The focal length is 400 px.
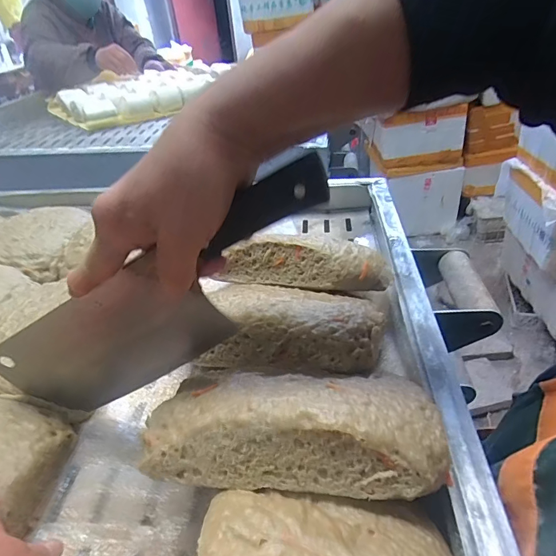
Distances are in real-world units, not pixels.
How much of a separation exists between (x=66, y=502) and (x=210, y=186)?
9.73 inches

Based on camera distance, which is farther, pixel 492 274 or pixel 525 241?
pixel 492 274

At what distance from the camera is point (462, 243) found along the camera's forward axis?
8.377ft

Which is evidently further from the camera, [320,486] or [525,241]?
[525,241]

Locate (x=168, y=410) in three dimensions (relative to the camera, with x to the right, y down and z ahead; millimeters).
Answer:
(-67, 82, 248)

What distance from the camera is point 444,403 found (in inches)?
10.87

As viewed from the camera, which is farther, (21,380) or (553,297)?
(553,297)

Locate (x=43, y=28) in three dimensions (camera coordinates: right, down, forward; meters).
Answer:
(-0.855, -0.909, 1.563)

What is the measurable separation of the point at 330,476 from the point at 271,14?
278.0 centimetres

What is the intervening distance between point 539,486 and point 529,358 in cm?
180.3

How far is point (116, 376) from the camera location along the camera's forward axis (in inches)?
12.65

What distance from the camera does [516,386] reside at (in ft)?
5.202

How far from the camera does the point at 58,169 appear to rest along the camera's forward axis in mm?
898

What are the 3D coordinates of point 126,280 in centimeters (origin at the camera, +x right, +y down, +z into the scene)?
(-10.1, 0.2, 27.4)

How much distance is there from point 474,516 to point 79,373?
29.0 centimetres

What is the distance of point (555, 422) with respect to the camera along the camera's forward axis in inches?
9.09

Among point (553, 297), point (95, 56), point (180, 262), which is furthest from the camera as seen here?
point (553, 297)

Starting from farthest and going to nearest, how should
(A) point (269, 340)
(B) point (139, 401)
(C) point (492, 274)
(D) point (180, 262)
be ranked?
(C) point (492, 274) → (B) point (139, 401) → (A) point (269, 340) → (D) point (180, 262)

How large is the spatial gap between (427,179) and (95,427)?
2475 millimetres

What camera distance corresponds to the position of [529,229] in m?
1.562

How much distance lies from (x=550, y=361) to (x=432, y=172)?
4.160 ft

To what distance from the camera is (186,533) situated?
10.17 inches

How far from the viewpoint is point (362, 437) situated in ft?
0.674
